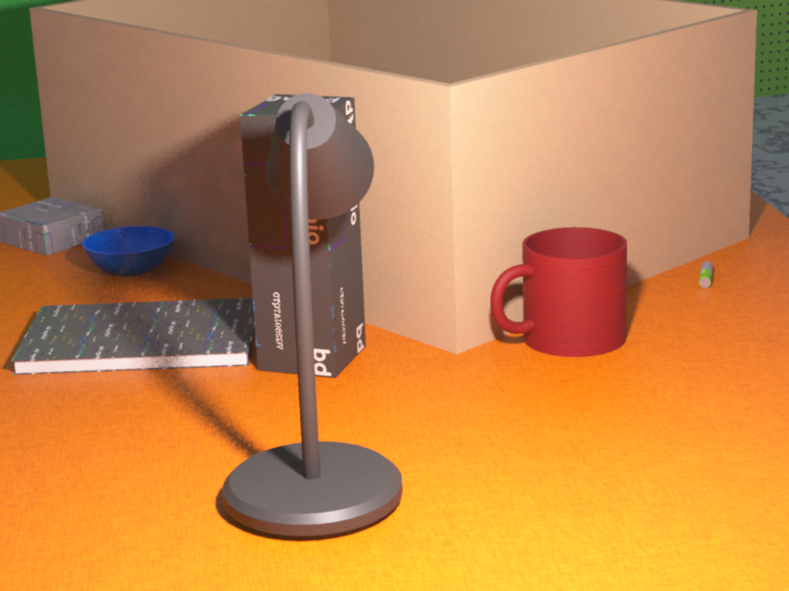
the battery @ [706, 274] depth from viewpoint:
1.47 m
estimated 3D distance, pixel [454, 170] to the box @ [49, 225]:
0.51 m
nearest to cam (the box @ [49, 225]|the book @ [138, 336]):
the book
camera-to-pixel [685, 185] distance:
1.51 m
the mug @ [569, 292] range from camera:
1.31 m
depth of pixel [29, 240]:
1.64 m
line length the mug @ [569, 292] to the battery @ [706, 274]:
0.21 m
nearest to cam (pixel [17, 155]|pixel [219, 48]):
pixel [219, 48]
